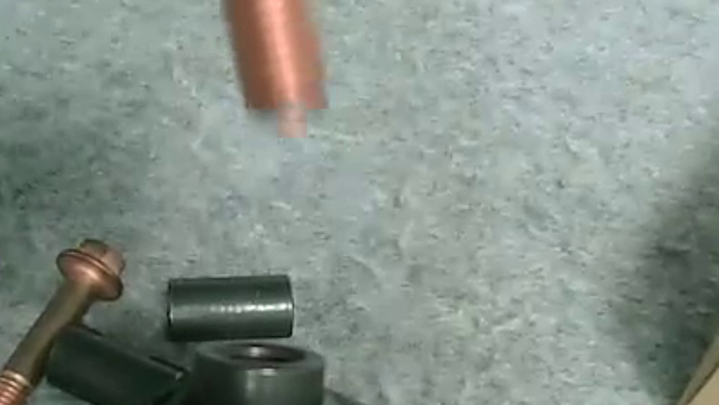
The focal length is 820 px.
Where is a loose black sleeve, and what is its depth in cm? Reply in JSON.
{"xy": [227, 306], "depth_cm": 22.6}
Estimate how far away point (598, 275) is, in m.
0.26
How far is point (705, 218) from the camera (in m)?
0.28
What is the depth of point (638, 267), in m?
0.26
